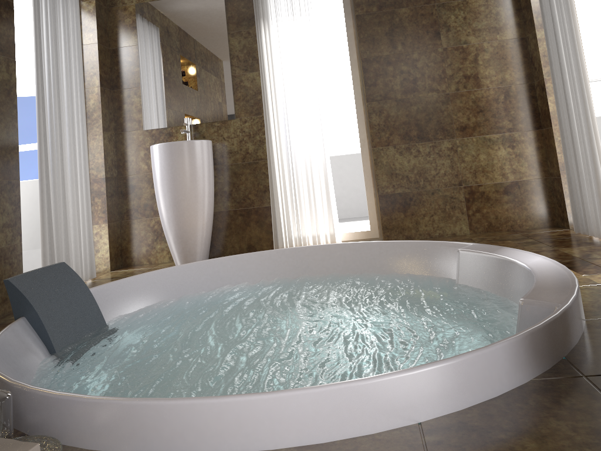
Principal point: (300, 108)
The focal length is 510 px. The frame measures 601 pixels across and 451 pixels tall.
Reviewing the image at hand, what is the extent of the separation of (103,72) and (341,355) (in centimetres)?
337

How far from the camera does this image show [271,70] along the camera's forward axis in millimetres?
4041

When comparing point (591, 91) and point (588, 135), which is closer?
point (588, 135)

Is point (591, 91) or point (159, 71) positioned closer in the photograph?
point (591, 91)

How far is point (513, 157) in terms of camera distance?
3.79m

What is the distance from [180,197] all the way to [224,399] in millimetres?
2854

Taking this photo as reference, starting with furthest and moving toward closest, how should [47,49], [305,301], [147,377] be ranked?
[47,49], [305,301], [147,377]

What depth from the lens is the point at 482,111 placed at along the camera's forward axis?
3.86 metres

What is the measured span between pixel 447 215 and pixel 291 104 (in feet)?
4.76

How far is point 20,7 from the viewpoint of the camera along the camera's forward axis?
4076mm

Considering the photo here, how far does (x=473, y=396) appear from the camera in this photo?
3.02ft

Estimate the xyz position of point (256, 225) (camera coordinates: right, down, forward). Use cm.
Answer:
(-35, 91, 395)

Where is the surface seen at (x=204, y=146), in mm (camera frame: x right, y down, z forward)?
(-710, 279, 3751)

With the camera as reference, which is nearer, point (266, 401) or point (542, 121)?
point (266, 401)

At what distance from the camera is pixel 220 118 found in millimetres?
4078

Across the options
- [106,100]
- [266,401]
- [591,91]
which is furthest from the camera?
[106,100]

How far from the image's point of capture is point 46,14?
3.32 metres

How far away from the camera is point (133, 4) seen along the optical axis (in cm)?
429

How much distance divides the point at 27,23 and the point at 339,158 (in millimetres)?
3861

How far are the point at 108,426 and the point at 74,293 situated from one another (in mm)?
1113

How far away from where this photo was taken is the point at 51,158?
3.19 meters

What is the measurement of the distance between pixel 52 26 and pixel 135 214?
1.60m

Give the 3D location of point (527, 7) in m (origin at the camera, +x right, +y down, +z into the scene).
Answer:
(1.70, -0.75, 3.78)
